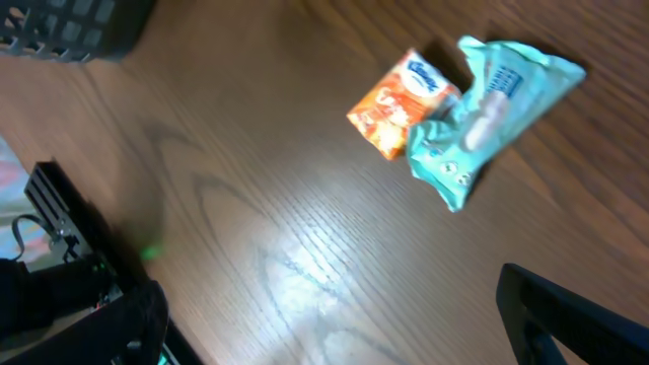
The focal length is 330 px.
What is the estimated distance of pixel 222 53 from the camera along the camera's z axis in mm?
355

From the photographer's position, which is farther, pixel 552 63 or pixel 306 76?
pixel 306 76

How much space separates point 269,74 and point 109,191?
0.29m

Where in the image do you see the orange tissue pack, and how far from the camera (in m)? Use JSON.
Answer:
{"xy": [400, 101], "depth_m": 0.248}

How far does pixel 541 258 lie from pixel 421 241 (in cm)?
8.8

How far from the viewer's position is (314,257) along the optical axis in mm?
323

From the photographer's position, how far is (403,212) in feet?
0.94

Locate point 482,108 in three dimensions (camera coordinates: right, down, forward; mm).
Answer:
(108, -48, 220)

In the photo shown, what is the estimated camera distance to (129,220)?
432 millimetres

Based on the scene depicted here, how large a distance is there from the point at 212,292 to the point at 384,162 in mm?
250

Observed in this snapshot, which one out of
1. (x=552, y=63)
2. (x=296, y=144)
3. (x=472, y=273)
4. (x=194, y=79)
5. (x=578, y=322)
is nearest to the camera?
(x=578, y=322)

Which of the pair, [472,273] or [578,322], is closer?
[578,322]

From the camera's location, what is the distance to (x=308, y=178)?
321mm

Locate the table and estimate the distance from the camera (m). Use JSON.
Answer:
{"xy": [254, 233], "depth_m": 0.351}

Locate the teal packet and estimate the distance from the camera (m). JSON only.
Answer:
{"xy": [487, 96], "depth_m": 0.218}

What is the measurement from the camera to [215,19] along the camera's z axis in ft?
1.17

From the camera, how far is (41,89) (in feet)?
1.63

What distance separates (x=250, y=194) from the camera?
13.78 inches

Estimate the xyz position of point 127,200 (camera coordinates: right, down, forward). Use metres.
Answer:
(-0.257, 0.025, 0.432)

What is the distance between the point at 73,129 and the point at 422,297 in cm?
51.4
